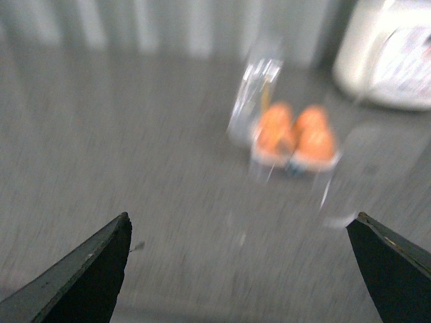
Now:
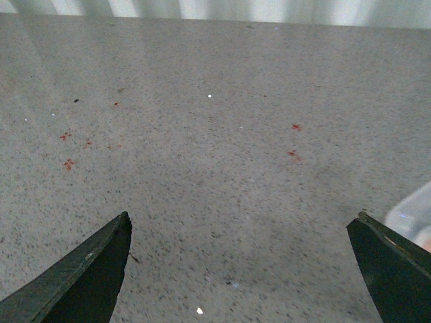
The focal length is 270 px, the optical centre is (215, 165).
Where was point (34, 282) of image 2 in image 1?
on the gripper
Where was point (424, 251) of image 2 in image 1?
on the gripper
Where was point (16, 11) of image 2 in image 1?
out of view
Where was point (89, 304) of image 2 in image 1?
on the gripper
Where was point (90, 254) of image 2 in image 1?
on the gripper
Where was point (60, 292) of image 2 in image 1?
on the gripper
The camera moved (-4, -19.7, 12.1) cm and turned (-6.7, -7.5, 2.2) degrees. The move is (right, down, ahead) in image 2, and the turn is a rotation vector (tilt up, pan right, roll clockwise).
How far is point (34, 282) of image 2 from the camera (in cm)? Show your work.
In image 1: it moves with the camera, so can't triangulate
Depth ~ 6.4 cm
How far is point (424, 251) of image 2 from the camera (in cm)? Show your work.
In image 1: it moves with the camera, so can't triangulate
Depth ~ 7.7 cm
